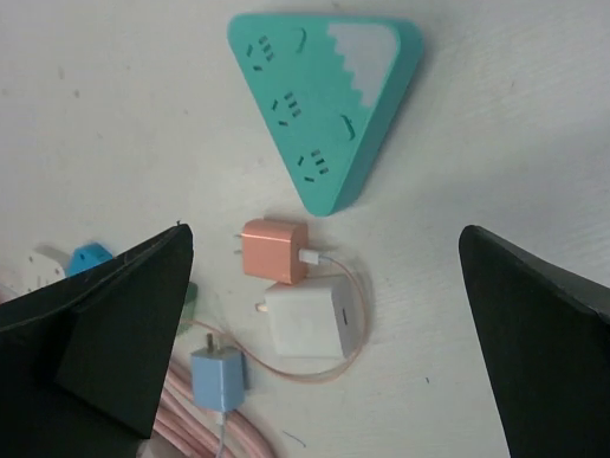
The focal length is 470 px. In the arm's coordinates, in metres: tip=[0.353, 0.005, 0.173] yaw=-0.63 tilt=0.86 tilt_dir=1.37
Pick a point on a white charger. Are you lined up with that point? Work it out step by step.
White charger: at (311, 313)
Spot straight below the gripper: (442, 180)
Error right in the image: about -0.081 m
Error up in the image: about -0.094 m
Image right, in the arm's axes = (cos(yaw), sin(yaw)) = (cos(-0.63), sin(-0.63)) = (0.808, -0.589)
Image up, in the arm's axes = (-sin(yaw), cos(yaw)) = (0.589, 0.808)
Move = error right * image right + error up * image up = -0.081 * (0.808, -0.589) + (-0.094) * (0.589, 0.808) = (-0.121, -0.028) m
New position = tip + move = (0.353, 0.005) + (-0.121, -0.028) = (0.232, -0.023) m
Distance to move = sqrt((-0.121)^2 + (-0.028)^2) = 0.124 m
Lined up (within 0.02 m)? 0.124 >= 0.02, so no
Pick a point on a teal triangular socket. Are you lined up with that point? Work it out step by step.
Teal triangular socket: at (326, 78)
Spot straight below the gripper: (442, 180)
Error right in the image: about -0.064 m
Error up in the image: about 0.064 m
Image right, in the arm's axes = (cos(yaw), sin(yaw)) = (cos(-0.63), sin(-0.63)) = (0.808, -0.589)
Image up, in the arm's axes = (-sin(yaw), cos(yaw)) = (0.589, 0.808)
Move = error right * image right + error up * image up = -0.064 * (0.808, -0.589) + 0.064 * (0.589, 0.808) = (-0.014, 0.089) m
New position = tip + move = (0.353, 0.005) + (-0.014, 0.089) = (0.339, 0.094) m
Distance to move = sqrt((-0.014)^2 + 0.089^2) = 0.090 m
Lined up (within 0.02 m)? 0.090 >= 0.02, so no
